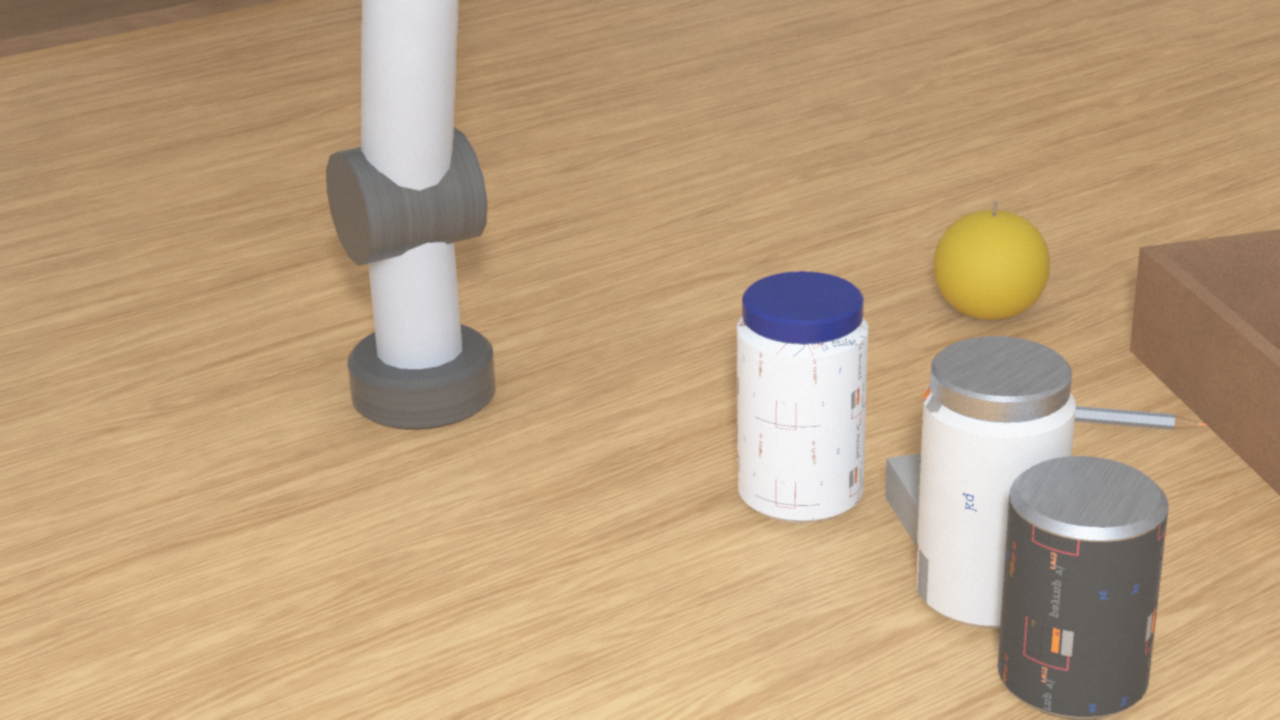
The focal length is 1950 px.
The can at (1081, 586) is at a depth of 0.909m.
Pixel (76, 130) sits 1.726m from the camera.
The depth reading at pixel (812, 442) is 1.083m.
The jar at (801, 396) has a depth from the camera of 1.070m.
